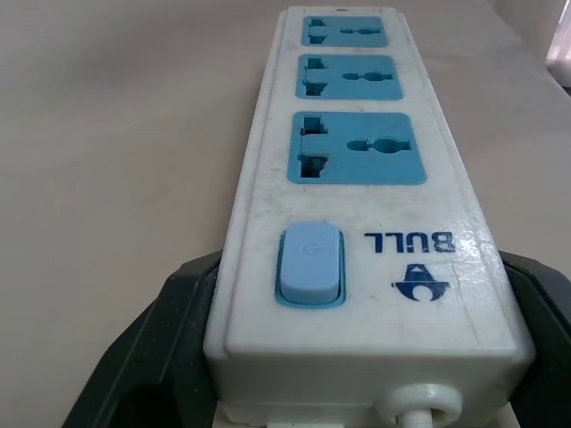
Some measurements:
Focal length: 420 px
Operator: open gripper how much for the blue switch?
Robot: 1.1 cm
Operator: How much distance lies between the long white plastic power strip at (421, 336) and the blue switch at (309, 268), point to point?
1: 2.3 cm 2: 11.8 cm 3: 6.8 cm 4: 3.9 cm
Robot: 1
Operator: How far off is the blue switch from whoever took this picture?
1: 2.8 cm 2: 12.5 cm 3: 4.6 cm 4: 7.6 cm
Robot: 4
